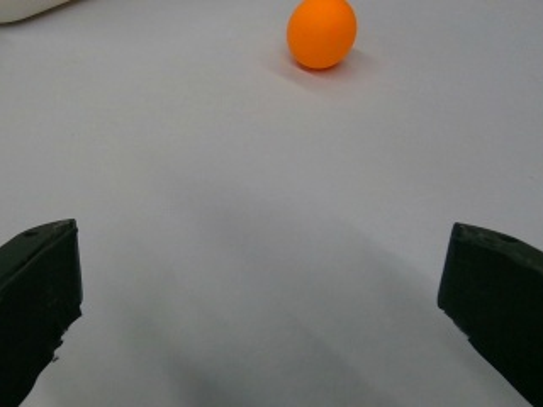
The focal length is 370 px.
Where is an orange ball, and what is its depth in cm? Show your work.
Position in the image: (323, 21)
Edges: (287, 34), (355, 34)
Size in pixels = 355 - 287 = 68 px
Actual size ≈ 3.8 cm
Depth = focal length * actual size / size in pixels = 370 * 3.8 / 68 = 20.7 cm
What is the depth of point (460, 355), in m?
0.122
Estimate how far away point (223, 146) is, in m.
0.188
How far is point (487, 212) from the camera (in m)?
0.156
